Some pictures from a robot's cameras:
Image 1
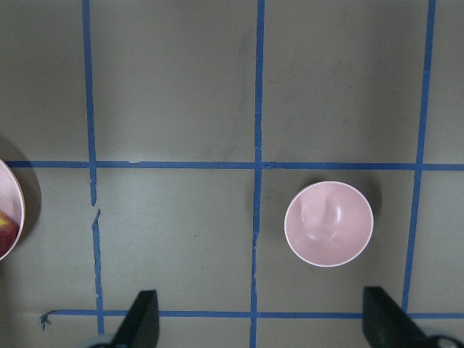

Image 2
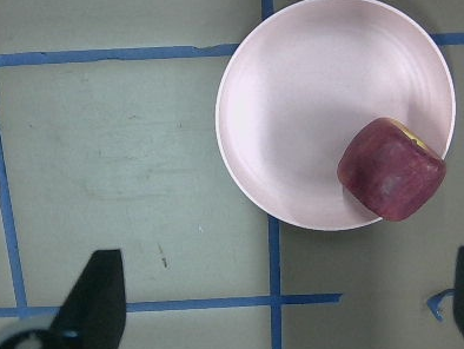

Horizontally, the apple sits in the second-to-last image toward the left.
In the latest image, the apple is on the right.
